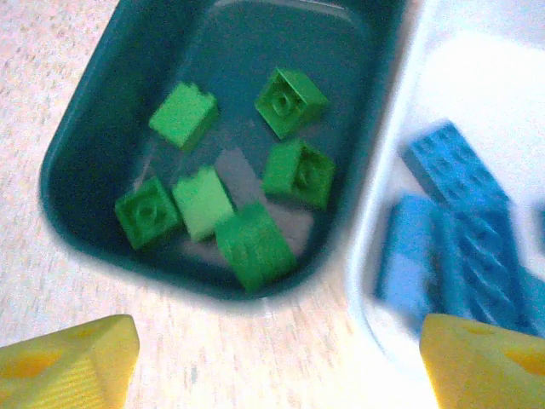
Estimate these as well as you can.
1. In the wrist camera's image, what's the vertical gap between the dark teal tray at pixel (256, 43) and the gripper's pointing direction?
0.072 m up.
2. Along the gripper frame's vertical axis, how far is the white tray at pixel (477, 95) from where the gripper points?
0.040 m up.
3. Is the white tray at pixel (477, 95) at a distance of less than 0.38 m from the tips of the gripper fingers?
Yes.
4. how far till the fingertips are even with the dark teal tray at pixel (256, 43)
Approx. 0.222 m.
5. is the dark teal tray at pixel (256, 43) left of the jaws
Yes.
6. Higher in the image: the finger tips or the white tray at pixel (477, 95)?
The white tray at pixel (477, 95).
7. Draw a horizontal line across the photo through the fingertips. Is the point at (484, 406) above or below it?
Below.
